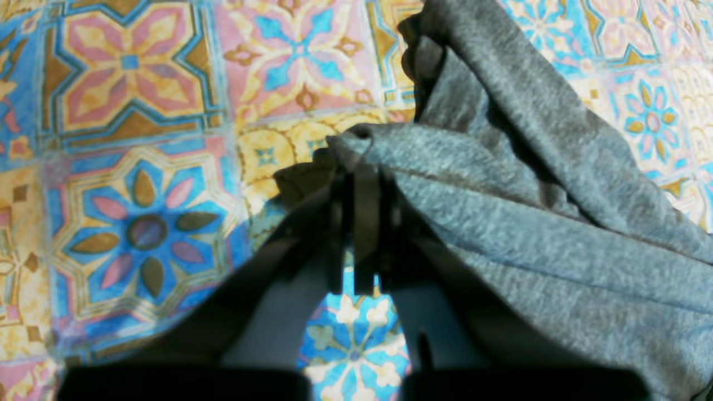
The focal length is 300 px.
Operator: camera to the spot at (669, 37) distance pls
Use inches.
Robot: 10.1 in.
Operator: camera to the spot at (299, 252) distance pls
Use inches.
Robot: 3.0 in.
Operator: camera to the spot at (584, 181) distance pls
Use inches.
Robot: 7.3 in.
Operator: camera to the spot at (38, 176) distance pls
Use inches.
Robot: 5.6 in.
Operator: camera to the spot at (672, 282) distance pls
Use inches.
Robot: 7.4 in.
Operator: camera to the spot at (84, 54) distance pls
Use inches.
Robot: 6.1 in.
